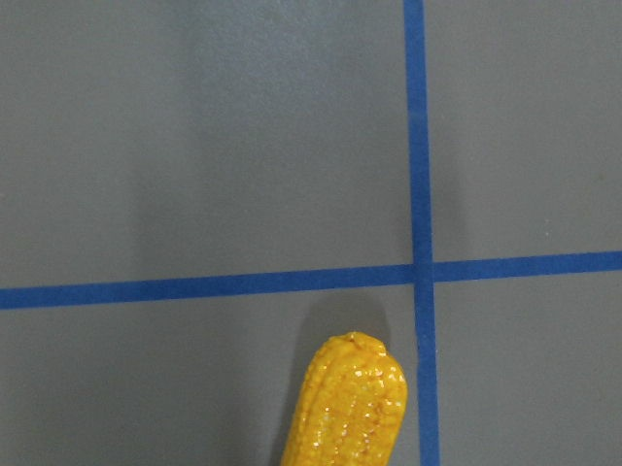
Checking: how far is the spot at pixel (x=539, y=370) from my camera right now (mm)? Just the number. 221
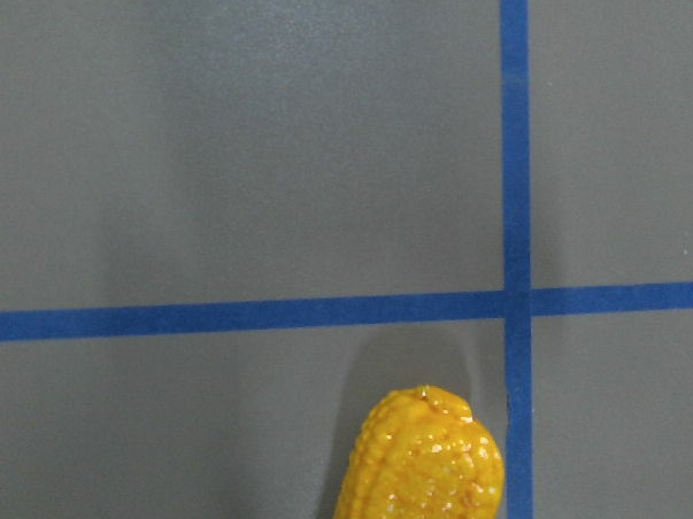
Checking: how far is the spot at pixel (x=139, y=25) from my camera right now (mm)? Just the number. 178
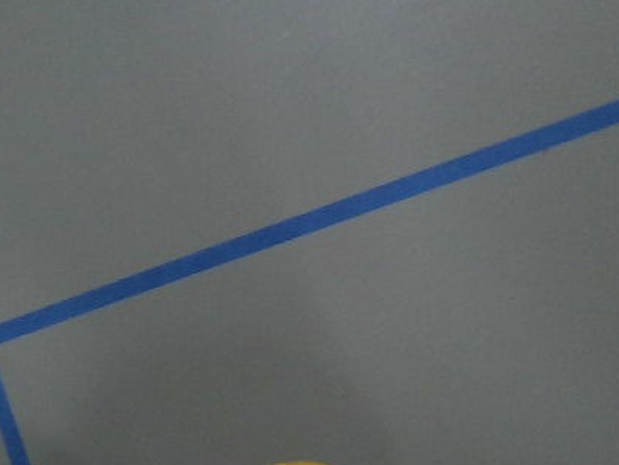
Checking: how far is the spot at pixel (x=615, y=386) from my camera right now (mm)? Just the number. 331
